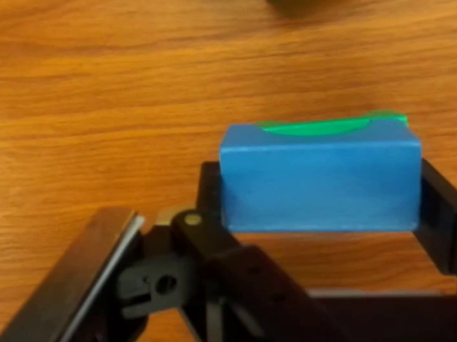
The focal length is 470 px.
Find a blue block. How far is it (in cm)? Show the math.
Location: (320, 189)
Endpoints: (220, 174), (421, 173)
Size in pixels = √((421 − 220)² + (174 − 173)²) = 201 px
Physical size ≈ 6.2 cm
Distance from the camera = focal length × physical size ÷ size in pixels = 470 × 6.2 ÷ 201 = 14.5 cm
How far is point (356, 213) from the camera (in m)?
0.15
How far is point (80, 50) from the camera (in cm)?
25.8
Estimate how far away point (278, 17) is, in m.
0.24
